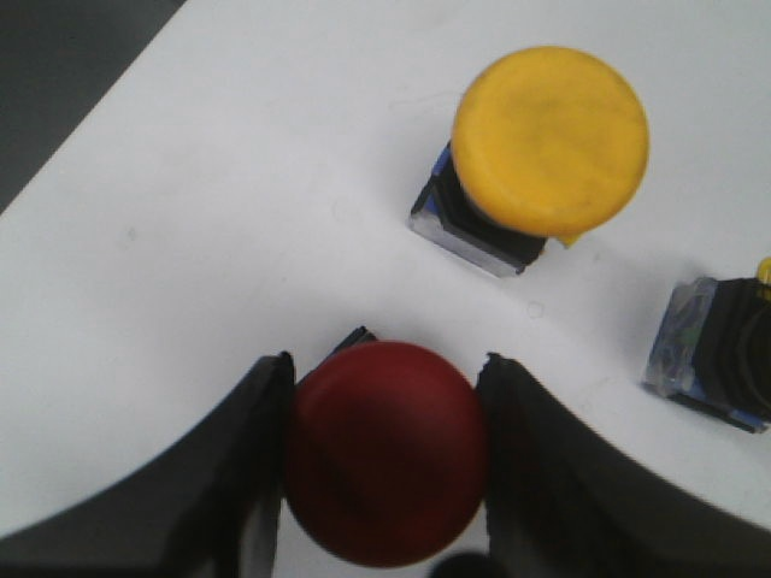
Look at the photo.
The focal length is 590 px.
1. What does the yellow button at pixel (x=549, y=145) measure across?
Measured across, the yellow button at pixel (x=549, y=145) comes to 1.5 inches.
